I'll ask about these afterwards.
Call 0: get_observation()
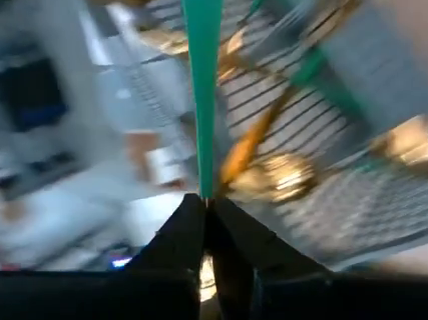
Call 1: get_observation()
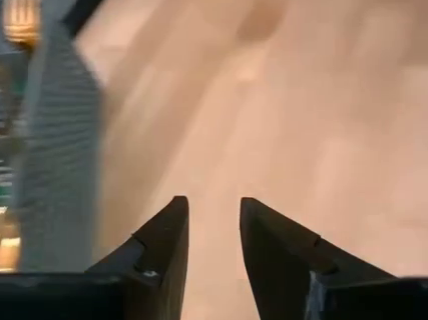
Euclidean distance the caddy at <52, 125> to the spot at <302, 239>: 25 centimeters
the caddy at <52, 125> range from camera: 27 centimeters
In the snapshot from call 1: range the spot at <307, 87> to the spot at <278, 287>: 32 centimeters
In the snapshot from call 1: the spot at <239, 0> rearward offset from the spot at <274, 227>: 37 centimeters
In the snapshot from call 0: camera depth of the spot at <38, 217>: 298 centimeters
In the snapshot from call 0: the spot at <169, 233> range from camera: 8 centimeters
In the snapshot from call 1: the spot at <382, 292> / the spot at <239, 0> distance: 47 centimeters
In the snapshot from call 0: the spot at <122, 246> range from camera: 315 centimeters
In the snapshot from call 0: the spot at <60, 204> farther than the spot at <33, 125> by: 61 centimeters
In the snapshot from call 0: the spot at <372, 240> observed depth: 23 centimeters
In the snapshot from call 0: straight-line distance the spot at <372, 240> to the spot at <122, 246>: 319 centimeters
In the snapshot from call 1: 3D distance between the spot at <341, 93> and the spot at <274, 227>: 31 centimeters
